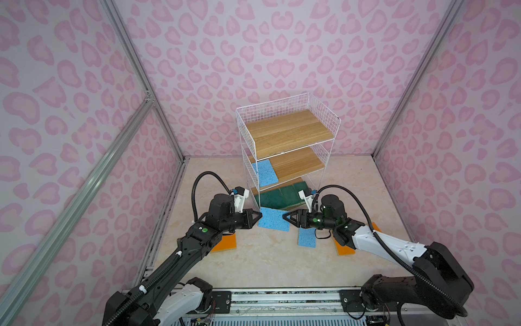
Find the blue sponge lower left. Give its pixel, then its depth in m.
(267, 174), 0.804 m
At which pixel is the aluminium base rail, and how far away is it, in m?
(327, 301), 0.763 m
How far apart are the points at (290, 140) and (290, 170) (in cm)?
16.1
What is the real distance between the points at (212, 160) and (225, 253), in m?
0.573
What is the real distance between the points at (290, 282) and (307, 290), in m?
0.069
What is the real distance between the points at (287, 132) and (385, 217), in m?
0.657
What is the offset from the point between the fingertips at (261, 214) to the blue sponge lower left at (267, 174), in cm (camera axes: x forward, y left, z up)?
3.0, -2.2, 15.2
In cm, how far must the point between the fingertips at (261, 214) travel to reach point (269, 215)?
3.1
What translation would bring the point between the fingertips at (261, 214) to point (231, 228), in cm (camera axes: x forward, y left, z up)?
-11.8, 9.4, -1.9
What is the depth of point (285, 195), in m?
1.018
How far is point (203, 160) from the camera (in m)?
1.225
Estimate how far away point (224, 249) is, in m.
0.870
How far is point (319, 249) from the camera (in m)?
0.879
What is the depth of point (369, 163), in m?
1.212
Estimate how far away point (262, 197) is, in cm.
101.6
